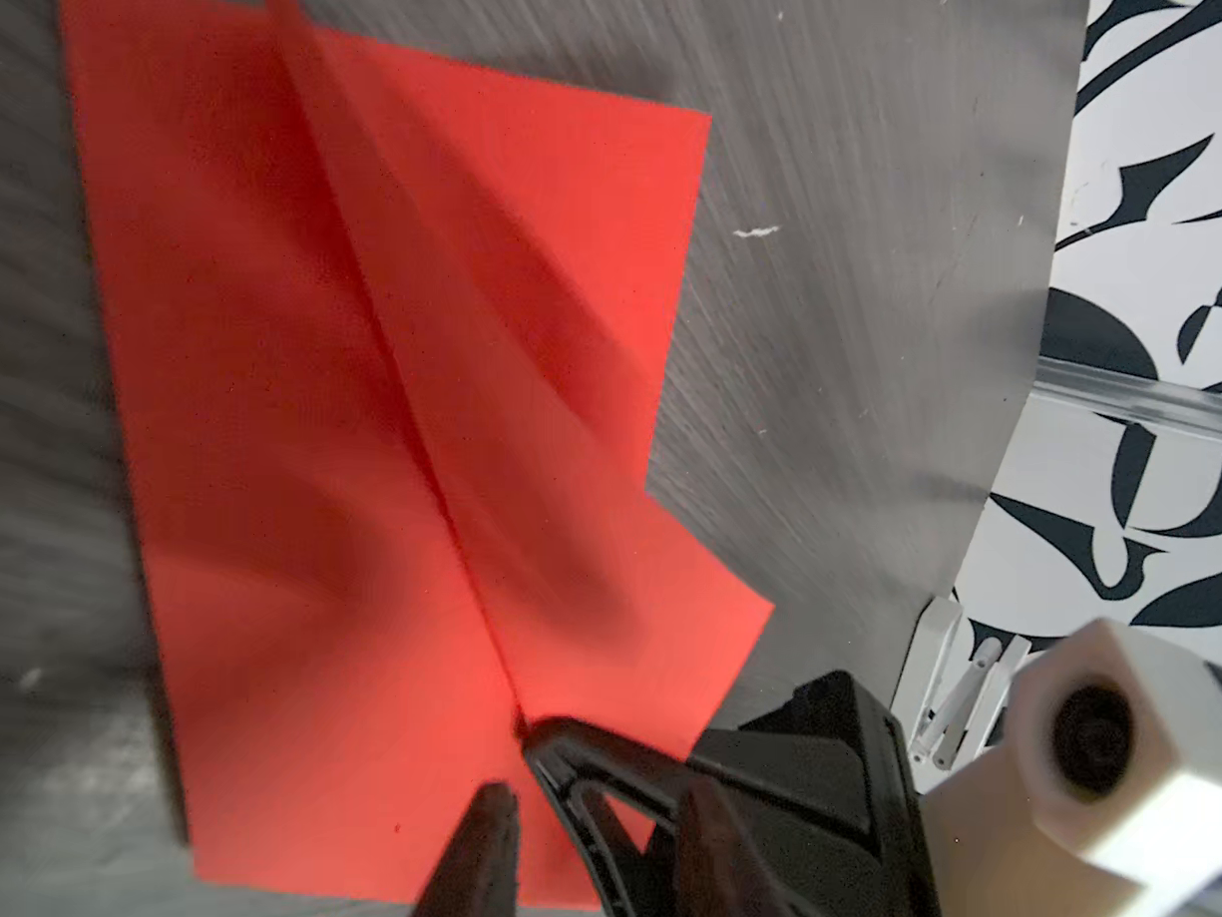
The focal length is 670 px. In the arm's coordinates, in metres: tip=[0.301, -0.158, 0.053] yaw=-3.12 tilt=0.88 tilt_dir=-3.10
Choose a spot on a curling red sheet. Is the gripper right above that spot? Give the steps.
Curling red sheet: pixel (445, 439)
Where the gripper would land: (406, 688)
Gap right in the picture ≈ 0.010 m
Gap up in the picture ≈ 0.043 m
Picture right, in the arm's axes = (cos(yaw), sin(yaw)) = (cos(-3.12), sin(-3.12)) = (-1.000, -0.022)
Picture up, in the arm's axes = (-sin(yaw), cos(yaw)) = (0.022, -1.000)
Move = gap right × picture right + gap up × picture up = 0.010 × (-1.000, -0.022) + 0.043 × (0.022, -1.000) = (-0.009, -0.043) m
Target = tip + move = (0.301, -0.158) + (-0.009, -0.043) = (0.292, -0.201) m
Length of the move = √((-0.009)² + (-0.043)²) = 0.044 m
Lined up (within 0.02 m)? 0.044 ≥ 0.02, so no
